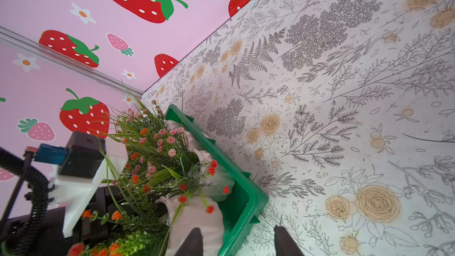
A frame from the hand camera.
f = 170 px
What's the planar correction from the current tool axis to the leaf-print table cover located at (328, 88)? Right 13.9 cm and up 4.2 cm
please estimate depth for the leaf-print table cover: 25.8 cm
